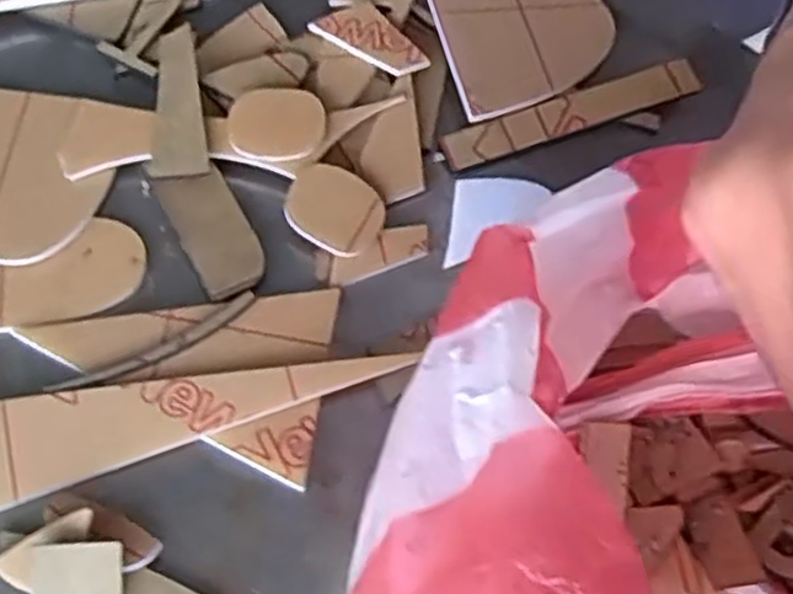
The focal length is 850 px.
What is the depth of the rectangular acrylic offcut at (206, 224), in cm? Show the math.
Endpoints: (186, 175), (243, 292)
Physical size ≈ 4.9 cm
Size in pixels = √((243 − 186)² + (292 − 175)²) = 130 px
Depth = focal length × physical size ÷ size in pixels = 850 × 4.9 ÷ 130 = 32.0 cm
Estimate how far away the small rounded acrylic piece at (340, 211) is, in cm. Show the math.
Endpoints: (291, 182), (377, 237)
Physical size ≈ 3.9 cm
Size in pixels = √((377 − 291)² + (237 − 182)²) = 102 px
Depth = focal length × physical size ÷ size in pixels = 850 × 3.9 ÷ 102 = 32.5 cm
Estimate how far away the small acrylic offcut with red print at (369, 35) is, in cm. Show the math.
Endpoints: (330, 12), (427, 67)
Physical size ≈ 4.7 cm
Size in pixels = √((427 − 330)² + (67 − 12)²) = 112 px
Depth = focal length × physical size ÷ size in pixels = 850 × 4.7 ÷ 112 = 35.7 cm
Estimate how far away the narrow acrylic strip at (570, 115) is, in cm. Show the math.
Endpoints: (443, 156), (696, 73)
Physical size ≈ 10.8 cm
Size in pixels = √((696 − 443)² + (156 − 73)²) = 266 px
Depth = focal length × physical size ÷ size in pixels = 850 × 10.8 ÷ 266 = 34.5 cm
